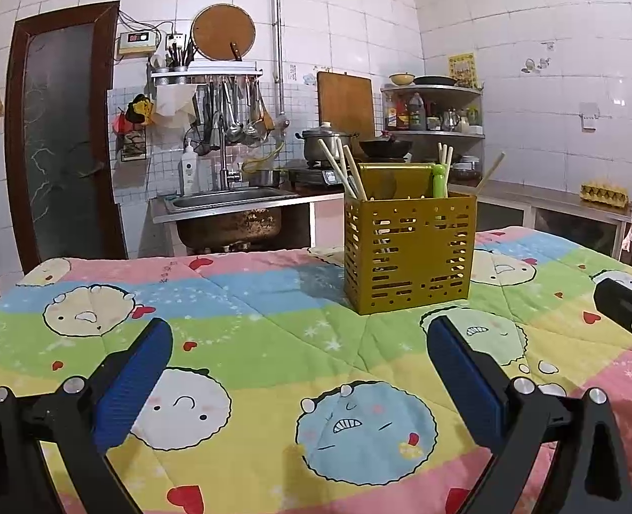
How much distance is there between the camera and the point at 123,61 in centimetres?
109.8

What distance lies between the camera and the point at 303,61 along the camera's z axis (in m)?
1.591

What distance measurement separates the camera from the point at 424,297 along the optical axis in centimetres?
35.1

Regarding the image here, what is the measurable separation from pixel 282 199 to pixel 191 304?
0.854m

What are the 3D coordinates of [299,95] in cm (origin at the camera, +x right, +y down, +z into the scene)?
(-8.7, -93.8, 164.2)

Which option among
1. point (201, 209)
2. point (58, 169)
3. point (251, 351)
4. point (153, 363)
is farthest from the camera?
point (58, 169)

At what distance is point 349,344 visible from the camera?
0.942 ft

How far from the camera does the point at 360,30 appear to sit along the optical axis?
172.1 cm

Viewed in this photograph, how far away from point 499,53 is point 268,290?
2241 mm

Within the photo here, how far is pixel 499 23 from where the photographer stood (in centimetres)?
140.1

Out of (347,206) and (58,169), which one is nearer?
(347,206)

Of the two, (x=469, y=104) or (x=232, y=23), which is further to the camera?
(x=469, y=104)

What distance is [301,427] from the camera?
19.1 centimetres

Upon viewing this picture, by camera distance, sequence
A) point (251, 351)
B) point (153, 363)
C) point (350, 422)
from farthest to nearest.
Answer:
1. point (251, 351)
2. point (350, 422)
3. point (153, 363)

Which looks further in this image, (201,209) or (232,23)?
(232,23)

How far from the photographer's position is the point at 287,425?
0.194 metres

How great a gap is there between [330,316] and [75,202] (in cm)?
152.9

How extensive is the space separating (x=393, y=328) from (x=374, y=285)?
0.055m

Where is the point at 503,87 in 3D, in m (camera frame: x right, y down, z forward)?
(1.302, -1.110, 1.591)

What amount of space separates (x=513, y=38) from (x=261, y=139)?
183.6cm

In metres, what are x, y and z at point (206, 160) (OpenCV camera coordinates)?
(-0.557, -0.486, 1.456)

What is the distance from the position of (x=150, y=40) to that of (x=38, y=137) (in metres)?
0.757

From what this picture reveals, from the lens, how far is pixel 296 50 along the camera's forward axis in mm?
1549
